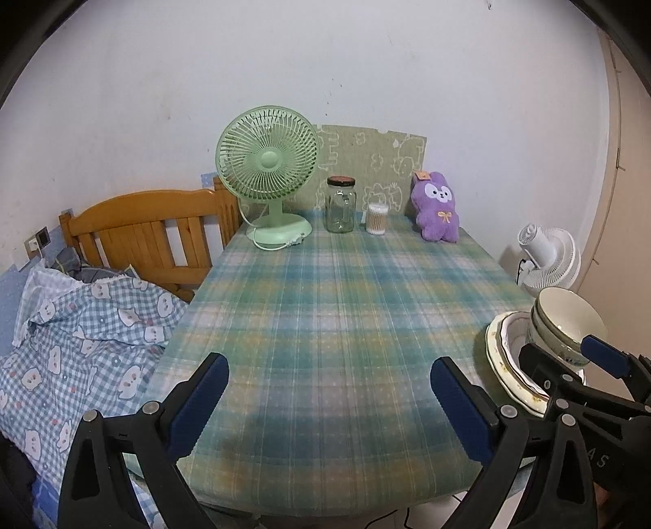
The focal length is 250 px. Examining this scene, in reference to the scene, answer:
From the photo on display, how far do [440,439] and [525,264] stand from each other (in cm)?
77.7

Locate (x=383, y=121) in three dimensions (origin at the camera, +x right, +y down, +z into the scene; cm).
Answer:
(15.6, -45.9, 58.8)

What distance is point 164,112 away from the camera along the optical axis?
0.51m

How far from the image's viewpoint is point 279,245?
57.4cm

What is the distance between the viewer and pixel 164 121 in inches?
20.74

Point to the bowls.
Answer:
(566,322)

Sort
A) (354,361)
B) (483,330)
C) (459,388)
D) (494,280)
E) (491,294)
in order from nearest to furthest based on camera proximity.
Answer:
(459,388) < (354,361) < (483,330) < (491,294) < (494,280)

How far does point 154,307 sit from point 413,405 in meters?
0.84

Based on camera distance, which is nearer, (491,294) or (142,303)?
(491,294)

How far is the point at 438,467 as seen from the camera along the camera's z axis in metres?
0.19

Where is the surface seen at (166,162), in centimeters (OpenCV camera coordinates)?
(-51.6, -38.9, 60.6)

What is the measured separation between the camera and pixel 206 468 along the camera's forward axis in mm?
181

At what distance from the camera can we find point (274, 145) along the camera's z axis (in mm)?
419

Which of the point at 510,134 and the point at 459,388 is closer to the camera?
the point at 459,388

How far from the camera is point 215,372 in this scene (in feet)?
0.30

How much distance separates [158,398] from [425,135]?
2.798 feet

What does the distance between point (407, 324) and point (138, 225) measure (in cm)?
90.8

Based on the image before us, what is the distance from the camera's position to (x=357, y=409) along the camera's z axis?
0.841 ft
